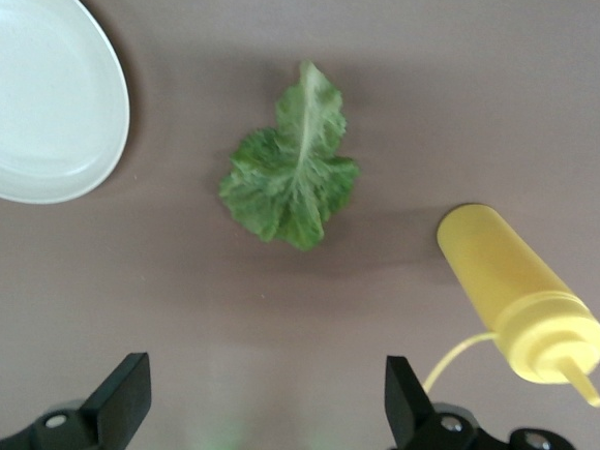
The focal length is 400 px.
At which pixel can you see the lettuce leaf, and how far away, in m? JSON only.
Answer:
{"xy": [292, 168], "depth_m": 0.360}

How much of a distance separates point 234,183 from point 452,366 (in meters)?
0.357

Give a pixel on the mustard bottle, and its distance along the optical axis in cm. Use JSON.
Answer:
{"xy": [518, 291], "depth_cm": 28.0}

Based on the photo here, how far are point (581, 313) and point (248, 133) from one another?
0.939ft

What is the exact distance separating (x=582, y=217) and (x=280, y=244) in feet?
1.010

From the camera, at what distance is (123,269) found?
0.430m

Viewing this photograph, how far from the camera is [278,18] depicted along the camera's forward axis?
1.033 ft

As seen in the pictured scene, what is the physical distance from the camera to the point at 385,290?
17.48 inches

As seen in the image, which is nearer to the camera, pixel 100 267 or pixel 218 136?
pixel 218 136

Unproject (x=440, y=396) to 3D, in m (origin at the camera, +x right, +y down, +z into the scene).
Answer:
(0.185, 0.227, 0.530)

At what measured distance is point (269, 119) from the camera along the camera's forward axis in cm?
35.5

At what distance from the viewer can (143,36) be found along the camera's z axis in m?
0.320

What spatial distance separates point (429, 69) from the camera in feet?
1.095

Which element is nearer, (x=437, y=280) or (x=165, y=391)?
(x=437, y=280)

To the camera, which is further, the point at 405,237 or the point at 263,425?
the point at 263,425

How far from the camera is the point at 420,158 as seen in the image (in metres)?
0.372

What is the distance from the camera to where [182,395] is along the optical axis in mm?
525

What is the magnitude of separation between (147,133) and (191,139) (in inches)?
1.58

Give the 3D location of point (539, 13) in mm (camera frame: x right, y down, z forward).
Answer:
(190, -168, 314)
